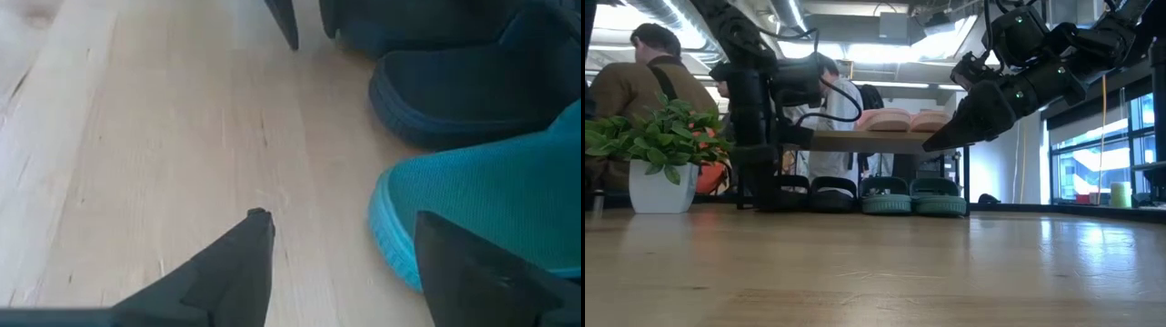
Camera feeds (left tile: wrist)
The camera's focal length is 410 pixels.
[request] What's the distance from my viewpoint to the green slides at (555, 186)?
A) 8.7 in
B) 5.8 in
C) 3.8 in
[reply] A
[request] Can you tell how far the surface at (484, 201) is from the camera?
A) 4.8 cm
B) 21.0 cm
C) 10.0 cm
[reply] B
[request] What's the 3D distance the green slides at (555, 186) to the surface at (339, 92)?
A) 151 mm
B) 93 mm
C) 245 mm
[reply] A
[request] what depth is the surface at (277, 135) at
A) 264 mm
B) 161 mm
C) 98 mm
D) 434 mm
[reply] A
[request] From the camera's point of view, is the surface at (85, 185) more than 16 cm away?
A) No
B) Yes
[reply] B
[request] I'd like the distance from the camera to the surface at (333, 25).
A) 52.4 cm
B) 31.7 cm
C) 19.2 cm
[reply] B
